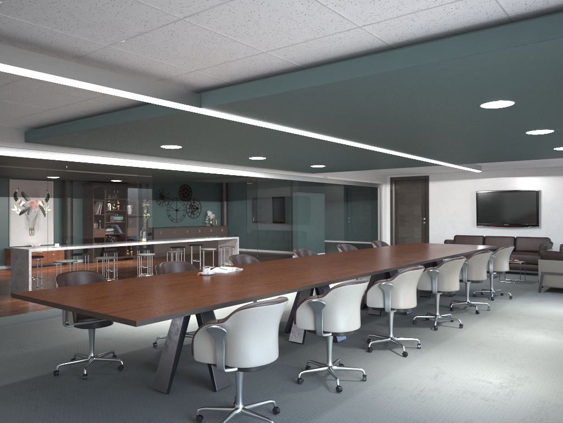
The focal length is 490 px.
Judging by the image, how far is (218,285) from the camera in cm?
357

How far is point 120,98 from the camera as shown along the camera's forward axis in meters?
4.06

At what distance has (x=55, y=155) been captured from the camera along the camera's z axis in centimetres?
586

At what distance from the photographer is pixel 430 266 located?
7.22 metres

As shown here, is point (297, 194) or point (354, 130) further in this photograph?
point (297, 194)

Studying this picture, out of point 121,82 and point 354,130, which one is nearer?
point 121,82

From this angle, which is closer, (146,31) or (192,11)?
(192,11)

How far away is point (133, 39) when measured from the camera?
2.68 meters

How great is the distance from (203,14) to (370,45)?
99cm

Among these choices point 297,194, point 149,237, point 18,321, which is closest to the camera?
point 18,321

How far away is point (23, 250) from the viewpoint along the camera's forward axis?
5571 mm

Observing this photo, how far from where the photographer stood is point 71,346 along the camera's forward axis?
14.9ft

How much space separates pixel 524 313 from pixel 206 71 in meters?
4.89

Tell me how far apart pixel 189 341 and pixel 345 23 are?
335 cm

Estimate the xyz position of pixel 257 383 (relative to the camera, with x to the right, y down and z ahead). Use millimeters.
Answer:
(-174, 1248, 3553)

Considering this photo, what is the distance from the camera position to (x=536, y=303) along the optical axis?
663 centimetres

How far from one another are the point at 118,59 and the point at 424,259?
3.93 m

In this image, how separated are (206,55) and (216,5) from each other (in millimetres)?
742

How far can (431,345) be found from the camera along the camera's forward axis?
454 centimetres

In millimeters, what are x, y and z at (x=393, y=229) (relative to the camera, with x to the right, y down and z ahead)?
(2902, 478, 12647)

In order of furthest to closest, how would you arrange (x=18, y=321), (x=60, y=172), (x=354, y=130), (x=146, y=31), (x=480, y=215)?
(x=480, y=215), (x=60, y=172), (x=18, y=321), (x=354, y=130), (x=146, y=31)

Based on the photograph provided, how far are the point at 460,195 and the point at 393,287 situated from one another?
26.7 ft

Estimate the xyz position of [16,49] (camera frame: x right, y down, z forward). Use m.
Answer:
(-1.44, -0.88, 2.64)
